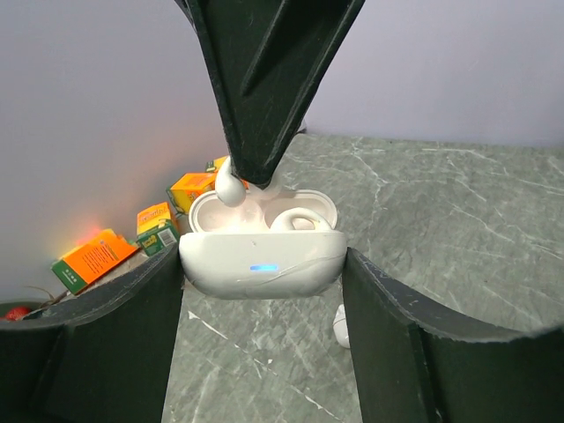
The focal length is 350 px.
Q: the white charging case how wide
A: 39 millimetres wide.
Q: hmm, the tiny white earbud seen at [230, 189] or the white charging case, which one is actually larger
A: The white charging case.
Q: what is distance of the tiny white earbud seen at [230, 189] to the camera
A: 139 millimetres, roughly.
